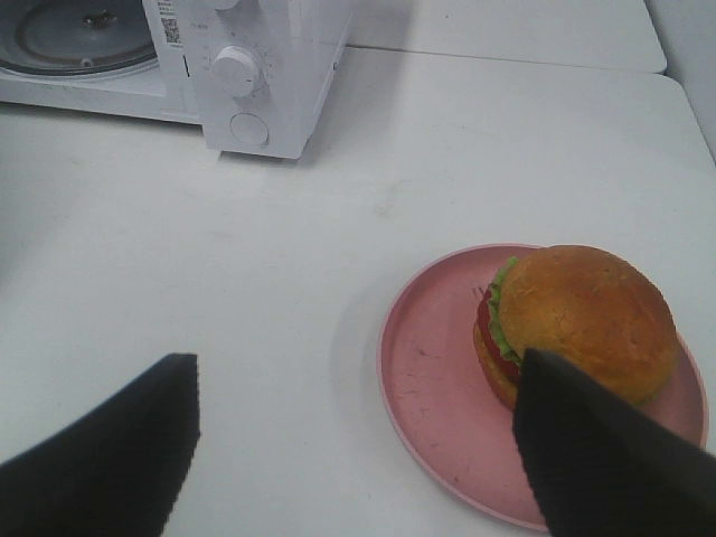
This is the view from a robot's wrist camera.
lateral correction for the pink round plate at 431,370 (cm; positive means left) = -6
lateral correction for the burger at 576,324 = right
